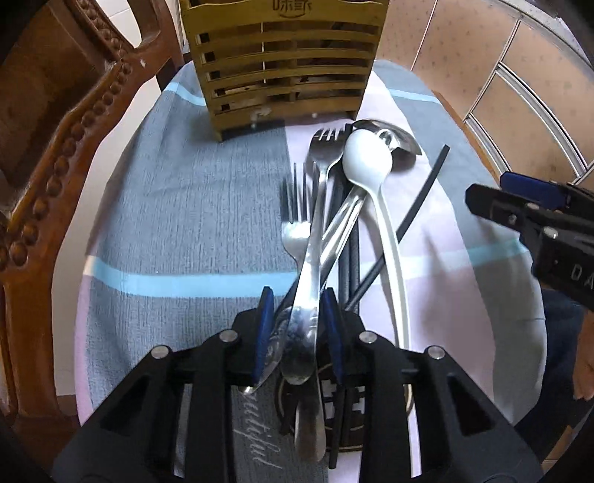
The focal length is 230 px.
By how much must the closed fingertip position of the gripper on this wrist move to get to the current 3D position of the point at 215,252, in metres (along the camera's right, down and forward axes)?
(-0.049, -0.025, 0.000)

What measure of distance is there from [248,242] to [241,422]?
107mm

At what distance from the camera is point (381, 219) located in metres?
0.137

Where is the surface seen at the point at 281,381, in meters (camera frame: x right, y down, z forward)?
(-0.008, 0.075, 0.100)

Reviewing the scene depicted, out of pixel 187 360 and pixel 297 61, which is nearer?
pixel 187 360

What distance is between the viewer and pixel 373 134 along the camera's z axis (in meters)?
0.138

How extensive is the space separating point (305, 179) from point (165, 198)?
10.3 cm

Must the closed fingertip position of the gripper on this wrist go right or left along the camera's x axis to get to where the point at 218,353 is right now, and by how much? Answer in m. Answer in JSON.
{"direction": "left", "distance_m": 0.027}

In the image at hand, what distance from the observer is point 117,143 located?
0.147m

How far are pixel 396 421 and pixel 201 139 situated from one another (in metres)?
0.214

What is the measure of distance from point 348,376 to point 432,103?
0.279m

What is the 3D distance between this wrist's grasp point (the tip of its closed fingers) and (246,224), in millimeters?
53

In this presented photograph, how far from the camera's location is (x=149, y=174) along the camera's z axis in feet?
0.500

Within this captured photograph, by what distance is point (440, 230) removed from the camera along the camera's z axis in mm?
139

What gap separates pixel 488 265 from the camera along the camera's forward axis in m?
0.126

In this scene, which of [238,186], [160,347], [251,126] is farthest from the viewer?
[251,126]

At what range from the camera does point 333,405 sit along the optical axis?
3.61 inches

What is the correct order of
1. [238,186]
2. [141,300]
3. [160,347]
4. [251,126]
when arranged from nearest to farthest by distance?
[160,347] < [141,300] < [238,186] < [251,126]

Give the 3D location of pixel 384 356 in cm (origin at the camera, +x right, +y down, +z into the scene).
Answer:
(2.9, 4.1, 6.6)

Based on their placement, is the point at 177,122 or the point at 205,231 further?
the point at 177,122

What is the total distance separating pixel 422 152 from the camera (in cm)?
16.9

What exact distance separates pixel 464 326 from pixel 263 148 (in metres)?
0.193

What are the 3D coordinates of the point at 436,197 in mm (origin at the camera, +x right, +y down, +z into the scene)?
(105, -30, 150)

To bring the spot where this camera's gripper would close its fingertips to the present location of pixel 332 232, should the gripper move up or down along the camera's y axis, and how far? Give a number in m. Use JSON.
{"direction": "up", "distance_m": 0.037}

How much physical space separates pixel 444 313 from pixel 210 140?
216mm

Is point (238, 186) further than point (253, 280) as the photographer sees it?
Yes

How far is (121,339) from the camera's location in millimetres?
100
